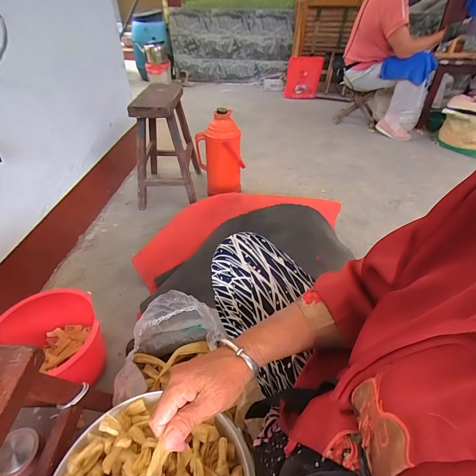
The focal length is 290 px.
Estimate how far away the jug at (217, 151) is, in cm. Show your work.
Edges: (218, 107), (228, 192)
True span: about 37.1 cm
Apparent span = sqrt((228 - 218)^2 + (192 - 107)^2) = 86 px
Depth = focal length * true span / apparent span = 290 * 37.1 / 86 = 125.1 cm
